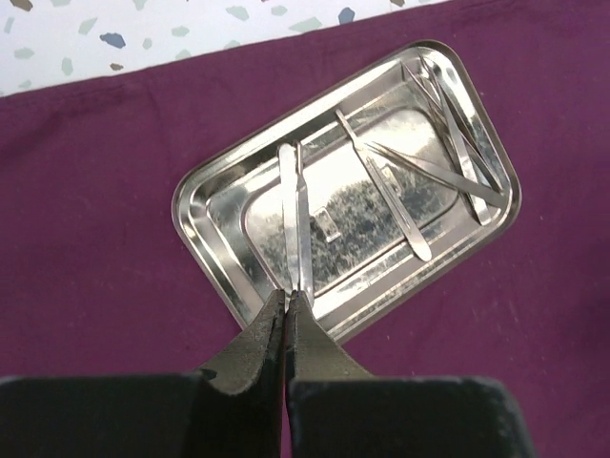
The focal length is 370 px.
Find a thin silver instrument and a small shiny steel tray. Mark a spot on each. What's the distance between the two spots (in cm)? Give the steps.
Thin silver instrument: at (414, 236), depth ≈ 29.3 cm
Small shiny steel tray: at (227, 202), depth ≈ 26.7 cm
Difference in the image plane ≈ 14.3 cm
Depth difference = 29.3 - 26.7 = 2.6 cm
Distance = √(difference in the image plane² + depth difference²) = √(14.3² + 2.6²) = 14.5 cm
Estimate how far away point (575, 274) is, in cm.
32.7
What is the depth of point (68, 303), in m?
0.25
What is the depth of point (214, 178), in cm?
26.3
